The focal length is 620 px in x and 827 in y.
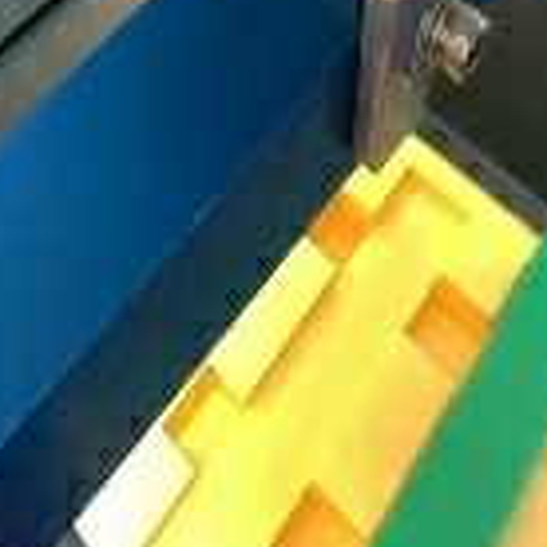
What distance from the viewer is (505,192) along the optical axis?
1.279ft

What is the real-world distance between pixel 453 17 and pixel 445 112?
29.5 centimetres

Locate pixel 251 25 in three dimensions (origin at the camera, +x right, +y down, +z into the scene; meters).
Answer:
(-0.005, -0.041, 0.132)

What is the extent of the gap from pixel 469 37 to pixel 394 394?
0.191 metres

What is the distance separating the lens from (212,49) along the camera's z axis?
0.431ft

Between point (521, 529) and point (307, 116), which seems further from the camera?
point (521, 529)

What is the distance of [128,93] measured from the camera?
0.422ft

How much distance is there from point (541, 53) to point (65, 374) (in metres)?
0.300

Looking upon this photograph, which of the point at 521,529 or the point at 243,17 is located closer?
the point at 243,17

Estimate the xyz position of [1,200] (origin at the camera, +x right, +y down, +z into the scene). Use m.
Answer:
(-0.053, -0.011, 0.119)

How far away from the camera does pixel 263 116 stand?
122mm

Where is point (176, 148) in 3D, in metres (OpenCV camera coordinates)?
(-0.019, -0.019, 0.122)

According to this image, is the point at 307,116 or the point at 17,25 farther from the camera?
the point at 17,25

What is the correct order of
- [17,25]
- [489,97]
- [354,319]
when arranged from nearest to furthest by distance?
[354,319]
[489,97]
[17,25]

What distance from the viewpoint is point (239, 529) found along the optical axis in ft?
0.924

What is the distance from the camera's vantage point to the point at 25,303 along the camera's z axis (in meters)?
0.111

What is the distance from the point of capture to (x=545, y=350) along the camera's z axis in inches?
10.62

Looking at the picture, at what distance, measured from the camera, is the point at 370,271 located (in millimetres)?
329

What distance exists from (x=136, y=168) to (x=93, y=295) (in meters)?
0.021

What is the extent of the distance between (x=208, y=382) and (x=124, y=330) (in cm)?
19.5

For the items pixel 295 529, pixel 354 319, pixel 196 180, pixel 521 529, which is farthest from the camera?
pixel 354 319

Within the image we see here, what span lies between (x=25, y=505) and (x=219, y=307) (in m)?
0.049

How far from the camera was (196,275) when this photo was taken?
0.125 meters
